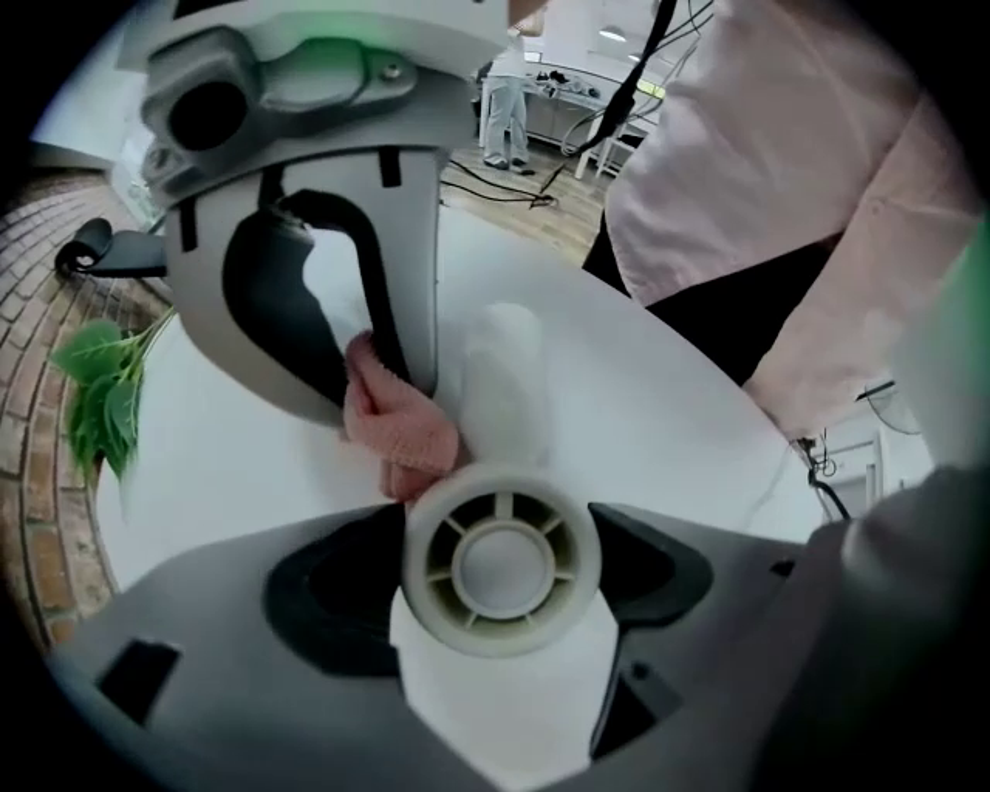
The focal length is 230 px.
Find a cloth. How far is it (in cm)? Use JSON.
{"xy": [406, 426], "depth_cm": 7.4}
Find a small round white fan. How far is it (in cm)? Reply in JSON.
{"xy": [498, 562], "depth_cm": 7.3}
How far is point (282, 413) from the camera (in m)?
0.108
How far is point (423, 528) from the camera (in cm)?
7.5
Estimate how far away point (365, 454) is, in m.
0.108
